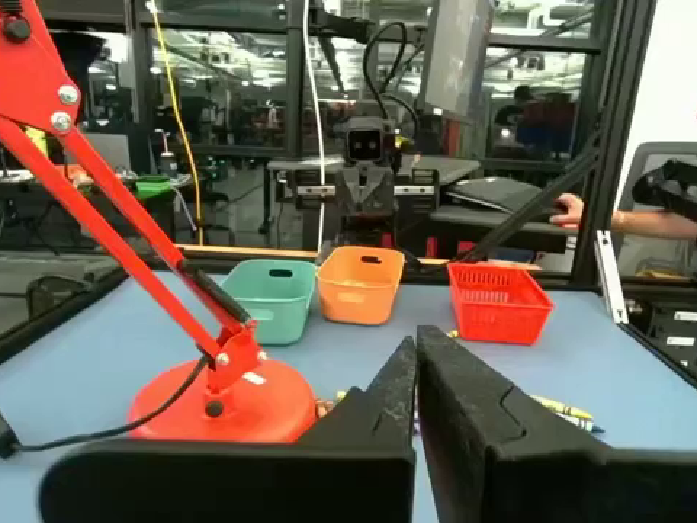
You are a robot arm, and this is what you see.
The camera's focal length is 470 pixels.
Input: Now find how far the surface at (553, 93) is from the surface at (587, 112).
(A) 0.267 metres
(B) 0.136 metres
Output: (A) 0.267 metres
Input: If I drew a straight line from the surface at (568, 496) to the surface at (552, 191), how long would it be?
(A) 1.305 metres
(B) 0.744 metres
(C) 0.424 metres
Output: (B) 0.744 metres
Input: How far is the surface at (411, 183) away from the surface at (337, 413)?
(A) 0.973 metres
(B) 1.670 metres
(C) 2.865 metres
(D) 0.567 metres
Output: (D) 0.567 metres
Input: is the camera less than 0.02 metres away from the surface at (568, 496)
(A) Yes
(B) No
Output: (B) No
